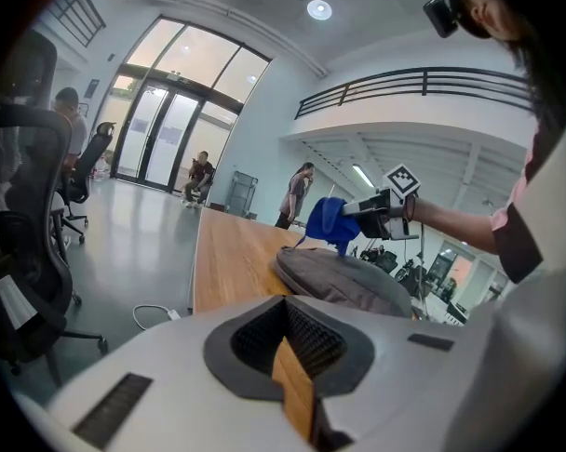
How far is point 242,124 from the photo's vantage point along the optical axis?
3.018 m

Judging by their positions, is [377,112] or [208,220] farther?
[377,112]

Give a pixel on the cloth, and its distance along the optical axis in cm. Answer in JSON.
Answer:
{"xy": [327, 220], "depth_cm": 29.6}

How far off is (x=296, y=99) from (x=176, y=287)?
4.947 metres

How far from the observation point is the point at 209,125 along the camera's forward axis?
290.0 cm

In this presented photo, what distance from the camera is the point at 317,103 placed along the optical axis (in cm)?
275.6

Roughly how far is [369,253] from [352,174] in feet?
10.144

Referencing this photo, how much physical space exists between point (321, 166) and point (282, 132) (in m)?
1.769

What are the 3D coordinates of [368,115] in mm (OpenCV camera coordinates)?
(1196, -1552, 1495)

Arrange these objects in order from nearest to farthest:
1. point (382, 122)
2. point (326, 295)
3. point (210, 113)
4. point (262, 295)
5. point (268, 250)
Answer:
point (326, 295)
point (262, 295)
point (268, 250)
point (382, 122)
point (210, 113)

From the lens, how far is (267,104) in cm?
304.1

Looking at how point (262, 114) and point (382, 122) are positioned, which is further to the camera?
point (262, 114)

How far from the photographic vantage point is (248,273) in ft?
1.233

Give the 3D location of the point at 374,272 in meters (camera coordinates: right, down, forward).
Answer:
(0.239, 0.121, 0.321)

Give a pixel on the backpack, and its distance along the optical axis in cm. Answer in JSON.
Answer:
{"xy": [340, 275], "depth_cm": 29.5}

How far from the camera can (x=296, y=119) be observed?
3066 mm

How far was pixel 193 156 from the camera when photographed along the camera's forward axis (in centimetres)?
300.0

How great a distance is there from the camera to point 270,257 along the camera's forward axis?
1.735 ft

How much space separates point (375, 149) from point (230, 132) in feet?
11.100
